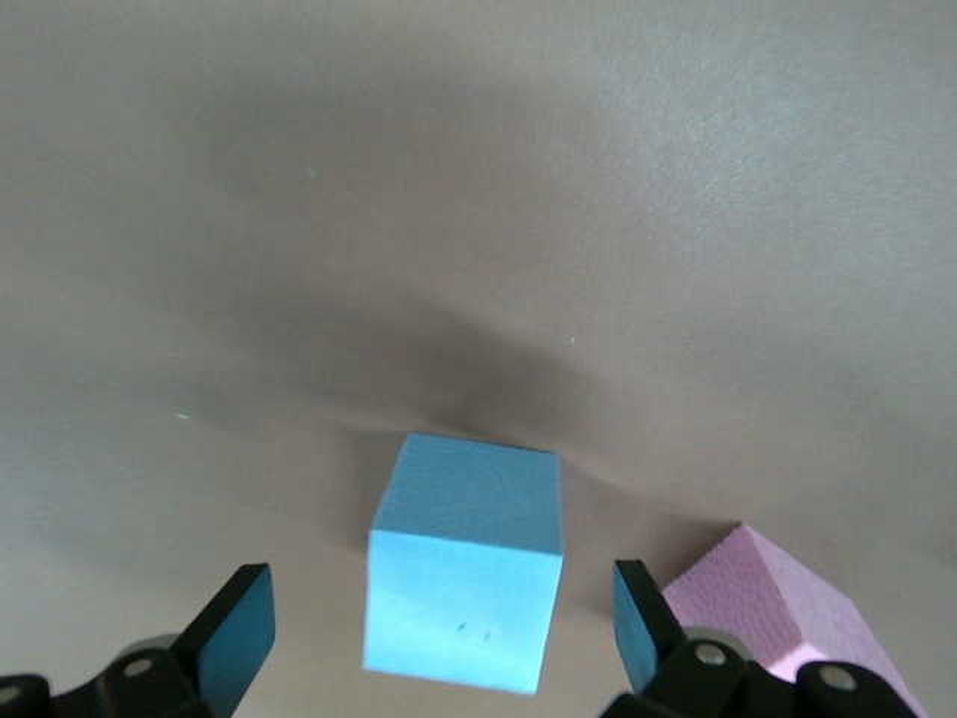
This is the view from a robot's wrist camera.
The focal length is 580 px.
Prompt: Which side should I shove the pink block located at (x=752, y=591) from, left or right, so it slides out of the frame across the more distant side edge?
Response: Right.

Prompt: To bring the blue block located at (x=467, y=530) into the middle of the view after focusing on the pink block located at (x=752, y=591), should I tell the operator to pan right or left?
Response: Left.

